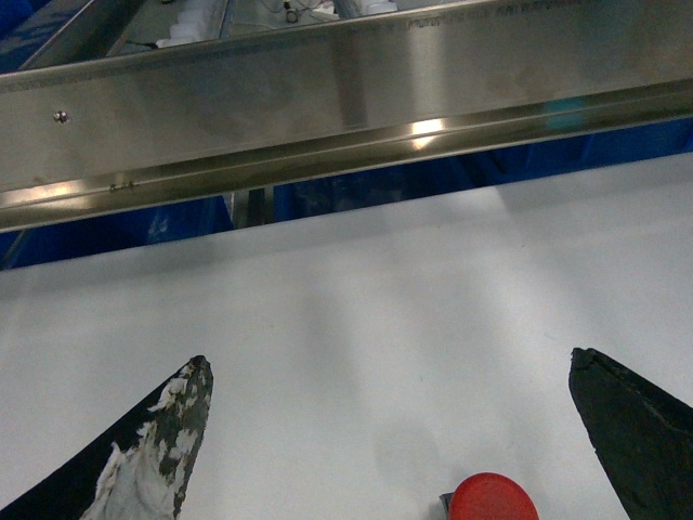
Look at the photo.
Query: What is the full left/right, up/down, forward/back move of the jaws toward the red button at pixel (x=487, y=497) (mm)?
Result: 48 millimeters to the right, 110 millimeters down, 36 millimeters forward
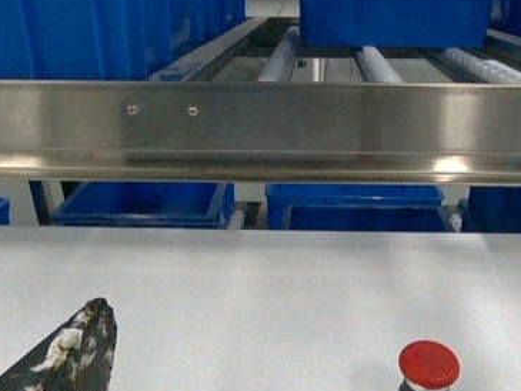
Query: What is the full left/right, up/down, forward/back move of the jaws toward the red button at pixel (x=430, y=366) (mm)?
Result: 71 millimeters to the right, 213 millimeters down, 178 millimeters forward
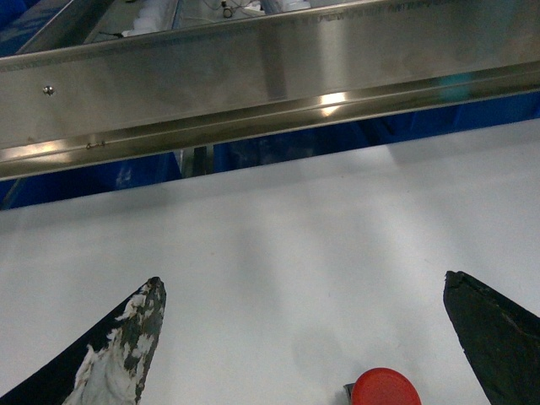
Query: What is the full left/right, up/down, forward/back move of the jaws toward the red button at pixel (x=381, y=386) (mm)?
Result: 49 millimeters to the right, 110 millimeters down, 37 millimeters forward
